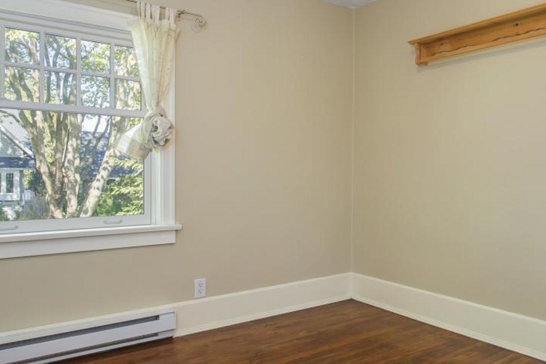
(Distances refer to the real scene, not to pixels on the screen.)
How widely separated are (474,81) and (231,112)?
72.3 inches

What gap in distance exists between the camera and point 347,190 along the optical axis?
439 cm

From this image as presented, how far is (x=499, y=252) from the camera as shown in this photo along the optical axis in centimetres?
313

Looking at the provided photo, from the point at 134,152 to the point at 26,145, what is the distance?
2.09ft

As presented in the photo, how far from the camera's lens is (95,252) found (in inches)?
126

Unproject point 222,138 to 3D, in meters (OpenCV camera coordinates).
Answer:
(-0.38, -0.34, 3.66)

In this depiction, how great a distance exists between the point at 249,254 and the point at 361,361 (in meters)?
1.27

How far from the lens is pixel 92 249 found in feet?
10.4

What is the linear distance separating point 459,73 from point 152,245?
2553mm

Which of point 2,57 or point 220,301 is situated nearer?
point 2,57

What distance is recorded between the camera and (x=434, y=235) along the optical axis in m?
3.60

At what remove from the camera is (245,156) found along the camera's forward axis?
3.78 metres

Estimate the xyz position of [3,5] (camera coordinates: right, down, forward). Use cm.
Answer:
(-159, -105, 290)

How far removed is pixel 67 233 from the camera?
3066 millimetres

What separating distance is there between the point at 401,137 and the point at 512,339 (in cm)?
173

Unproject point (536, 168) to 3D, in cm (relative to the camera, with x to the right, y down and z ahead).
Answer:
(170, -9, 291)

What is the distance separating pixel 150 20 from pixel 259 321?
2.38m

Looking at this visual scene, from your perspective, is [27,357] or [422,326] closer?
[27,357]

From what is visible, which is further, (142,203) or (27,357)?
(142,203)

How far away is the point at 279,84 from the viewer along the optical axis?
155 inches

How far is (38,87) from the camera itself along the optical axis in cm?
305
